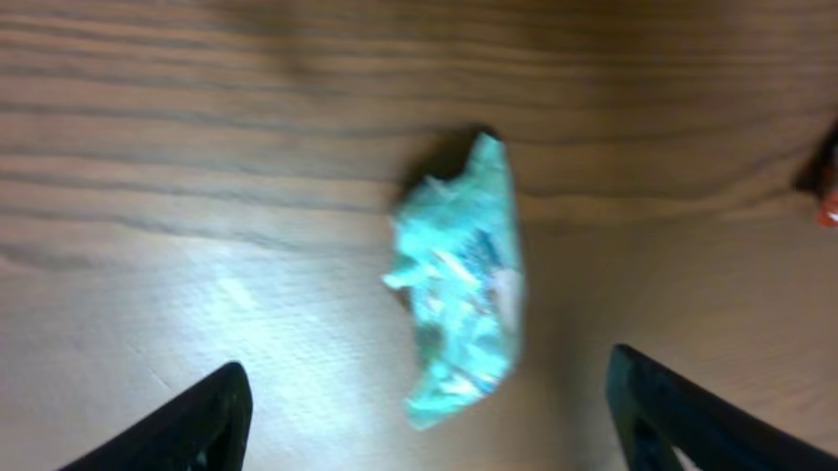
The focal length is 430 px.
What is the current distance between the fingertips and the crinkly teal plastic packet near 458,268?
0.086 m.
